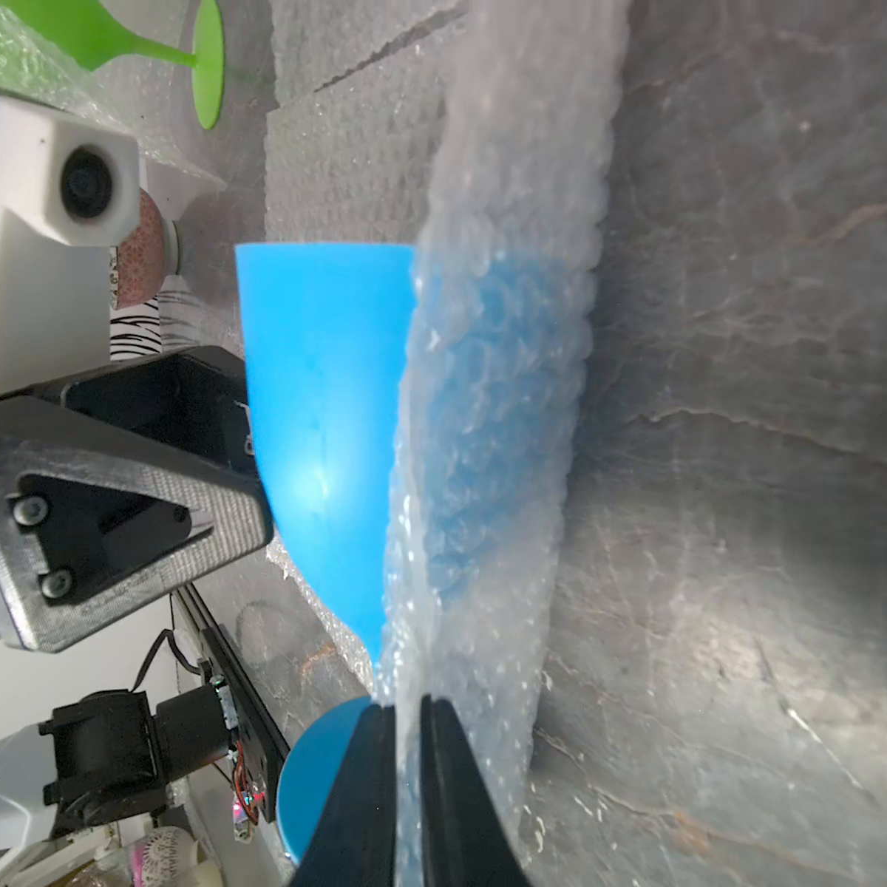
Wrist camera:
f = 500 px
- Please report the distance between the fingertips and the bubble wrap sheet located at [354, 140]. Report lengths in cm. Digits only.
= 20.8
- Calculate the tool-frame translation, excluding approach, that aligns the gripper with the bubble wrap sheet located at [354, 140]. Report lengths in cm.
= left by 2.4, up by 10.1
